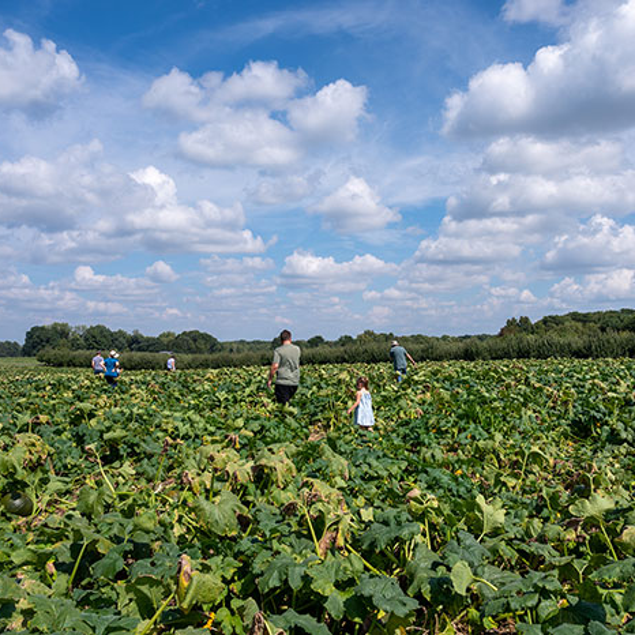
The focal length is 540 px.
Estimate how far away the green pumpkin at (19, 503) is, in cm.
564.5
